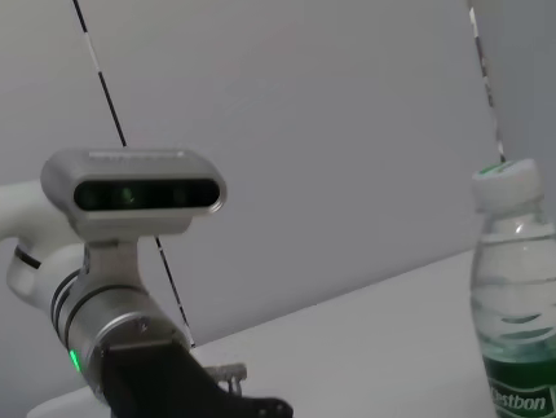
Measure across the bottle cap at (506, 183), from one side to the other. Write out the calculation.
True size: about 2.4 cm
Opposite edges: (501, 163), (512, 207)
Apparent size = sqrt((512 - 501)^2 + (207 - 163)^2) = 45 px
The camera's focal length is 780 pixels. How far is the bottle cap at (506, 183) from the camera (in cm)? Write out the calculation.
Depth = focal length * true size / apparent size = 780 * 2.4 / 45 = 41.6 cm
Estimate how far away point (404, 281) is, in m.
0.874
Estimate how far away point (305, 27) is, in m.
0.816
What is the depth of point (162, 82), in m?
0.802
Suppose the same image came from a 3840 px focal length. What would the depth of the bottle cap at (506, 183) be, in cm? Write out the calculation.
Depth = focal length * true size / apparent size = 3840 * 2.4 / 45 = 204.8 cm
